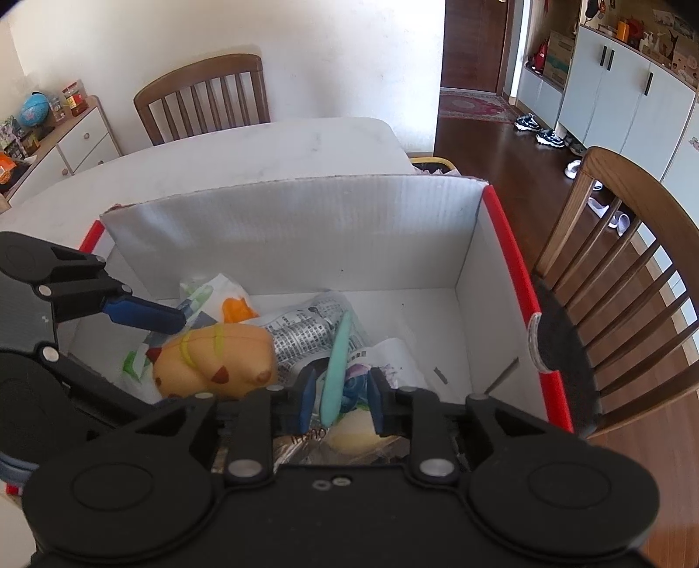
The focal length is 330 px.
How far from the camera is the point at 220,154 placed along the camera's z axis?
1.368ft

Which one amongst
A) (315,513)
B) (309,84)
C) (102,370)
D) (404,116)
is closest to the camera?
(315,513)

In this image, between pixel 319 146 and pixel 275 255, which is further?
pixel 319 146

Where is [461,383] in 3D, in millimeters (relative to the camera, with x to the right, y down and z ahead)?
(84, 60, 215)

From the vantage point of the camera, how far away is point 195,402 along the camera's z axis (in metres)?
0.081

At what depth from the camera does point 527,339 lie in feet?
0.424

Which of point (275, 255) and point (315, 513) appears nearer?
point (315, 513)

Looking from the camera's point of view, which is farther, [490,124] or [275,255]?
[490,124]

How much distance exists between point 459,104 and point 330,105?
1654mm

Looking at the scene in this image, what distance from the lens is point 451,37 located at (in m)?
1.872

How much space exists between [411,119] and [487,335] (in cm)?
113.0

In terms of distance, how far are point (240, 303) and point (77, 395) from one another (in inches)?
5.45

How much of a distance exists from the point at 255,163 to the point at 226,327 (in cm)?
30.3

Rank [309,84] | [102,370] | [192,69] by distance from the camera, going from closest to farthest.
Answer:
[102,370], [192,69], [309,84]

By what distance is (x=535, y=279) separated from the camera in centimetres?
63.9

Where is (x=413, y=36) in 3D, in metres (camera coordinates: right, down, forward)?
(0.234, -0.860, 0.787)

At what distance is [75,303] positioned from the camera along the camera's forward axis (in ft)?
0.393

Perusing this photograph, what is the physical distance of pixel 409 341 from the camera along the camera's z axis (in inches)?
9.32

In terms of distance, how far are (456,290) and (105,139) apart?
135.7cm

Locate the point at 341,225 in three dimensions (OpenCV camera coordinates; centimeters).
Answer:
(0.0, -4.8, 20.8)

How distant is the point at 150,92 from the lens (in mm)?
762

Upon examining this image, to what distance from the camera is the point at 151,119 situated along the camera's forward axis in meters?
0.839

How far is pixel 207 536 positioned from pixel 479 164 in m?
1.979
